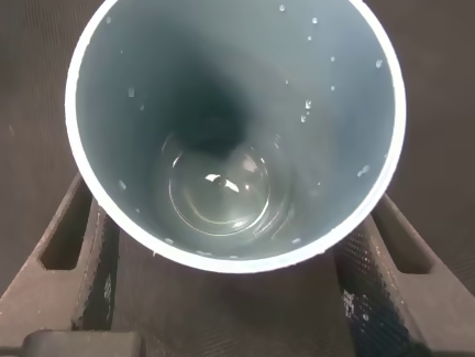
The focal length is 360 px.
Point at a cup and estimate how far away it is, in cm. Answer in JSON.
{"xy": [232, 40], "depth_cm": 11.7}
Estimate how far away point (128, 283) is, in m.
0.168
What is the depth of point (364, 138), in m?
0.092
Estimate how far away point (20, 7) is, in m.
0.199
